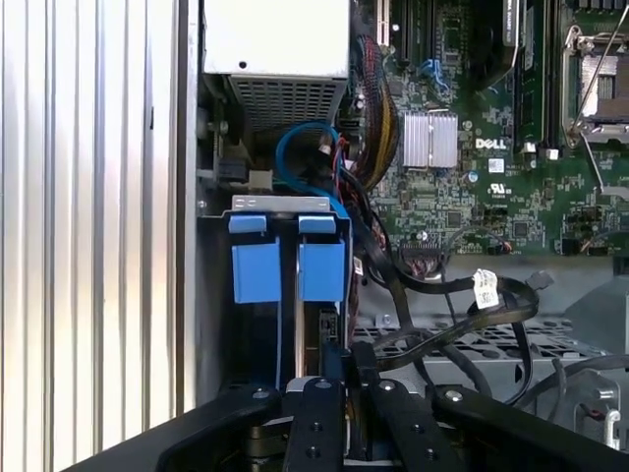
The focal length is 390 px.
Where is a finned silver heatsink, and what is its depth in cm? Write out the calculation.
Location: (430, 133)
Opposite edges: (429, 112), (429, 167)
Apparent span = 167 - 112 = 55 px
Actual span ≈ 4.4 cm
Distance = focal length × actual span / apparent span = 390 × 4.4 / 55 = 31.2 cm
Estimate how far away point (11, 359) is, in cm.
31.8
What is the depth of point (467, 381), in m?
0.241
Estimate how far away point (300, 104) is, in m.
0.200
